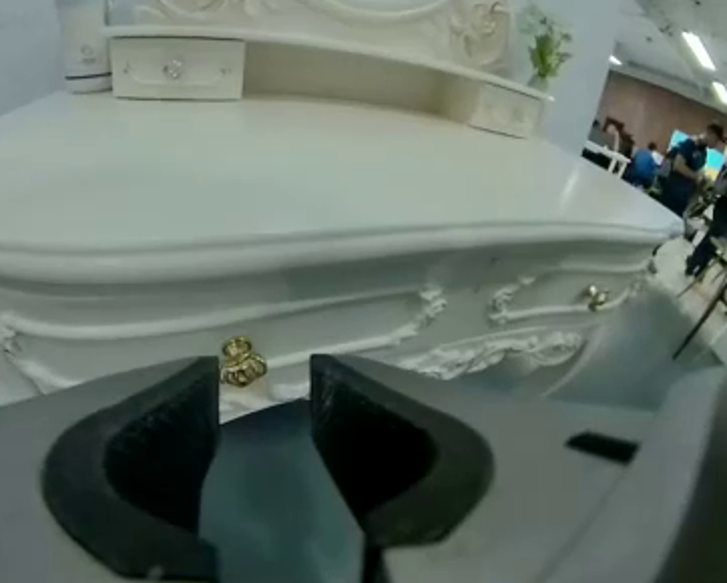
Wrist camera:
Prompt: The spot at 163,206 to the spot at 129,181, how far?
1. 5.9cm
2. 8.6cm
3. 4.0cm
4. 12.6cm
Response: 3. 4.0cm

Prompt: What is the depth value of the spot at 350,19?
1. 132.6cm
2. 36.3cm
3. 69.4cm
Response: 2. 36.3cm

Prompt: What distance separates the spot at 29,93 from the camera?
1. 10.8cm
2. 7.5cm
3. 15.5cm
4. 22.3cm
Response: 4. 22.3cm

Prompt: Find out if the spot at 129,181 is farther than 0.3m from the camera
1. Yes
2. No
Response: 2. No

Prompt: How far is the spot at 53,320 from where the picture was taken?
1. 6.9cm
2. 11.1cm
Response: 2. 11.1cm

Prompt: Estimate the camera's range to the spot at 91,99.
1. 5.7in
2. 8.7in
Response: 2. 8.7in

